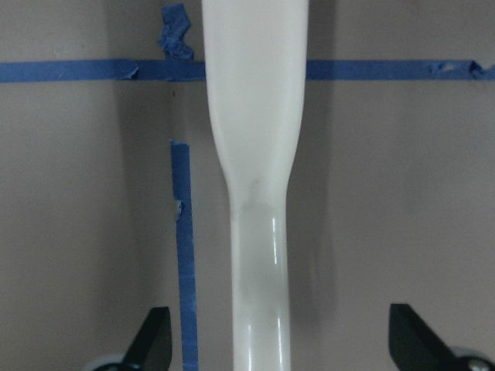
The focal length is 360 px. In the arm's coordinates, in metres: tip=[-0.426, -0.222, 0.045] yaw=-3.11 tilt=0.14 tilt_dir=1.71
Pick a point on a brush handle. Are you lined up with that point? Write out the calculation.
Brush handle: at (260, 290)
Spot straight below the gripper: (277, 315)
Offset right in the image ≈ -0.008 m
Offset up in the image ≈ 0.015 m
Image right, in the arm's axes = (cos(yaw), sin(yaw)) = (cos(-3.11), sin(-3.11)) = (-1.000, -0.032)
Image up, in the arm's axes = (-sin(yaw), cos(yaw)) = (0.032, -1.000)
Move = offset right × image right + offset up × image up = -0.008 × (-1.000, -0.032) + 0.015 × (0.032, -1.000) = (0.008, -0.015) m
Target = tip + move = (-0.426, -0.222) + (0.008, -0.015) = (-0.418, -0.237) m
Length of the move = √(0.008² + (-0.015)²) = 0.017 m
Lined up (within 0.02 m)? 0.017 < 0.02, so yes
